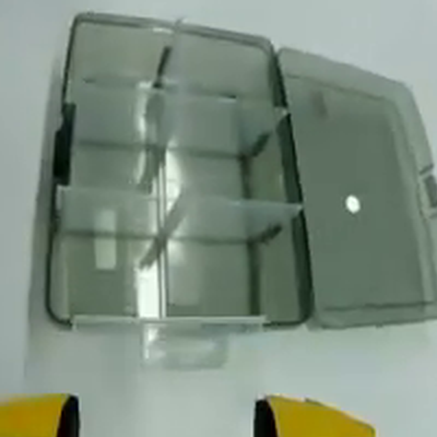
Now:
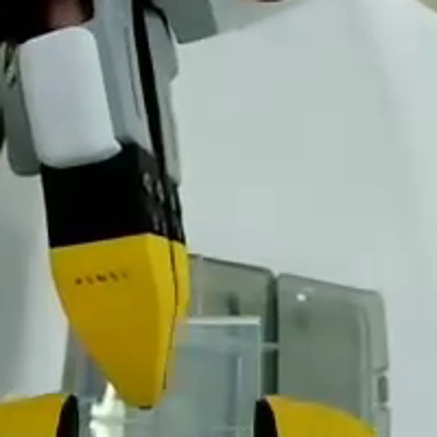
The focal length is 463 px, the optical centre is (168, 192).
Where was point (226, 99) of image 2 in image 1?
out of view
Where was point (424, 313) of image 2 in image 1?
out of view
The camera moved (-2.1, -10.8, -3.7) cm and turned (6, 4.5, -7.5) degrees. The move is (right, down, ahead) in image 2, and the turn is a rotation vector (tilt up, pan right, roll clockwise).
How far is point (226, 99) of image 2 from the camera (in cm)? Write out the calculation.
In image 1: out of view, so can't triangulate
Estimated depth: about 43.7 cm
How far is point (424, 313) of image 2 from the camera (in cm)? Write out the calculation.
In image 1: out of view, so can't triangulate
Estimated depth: about 40.7 cm
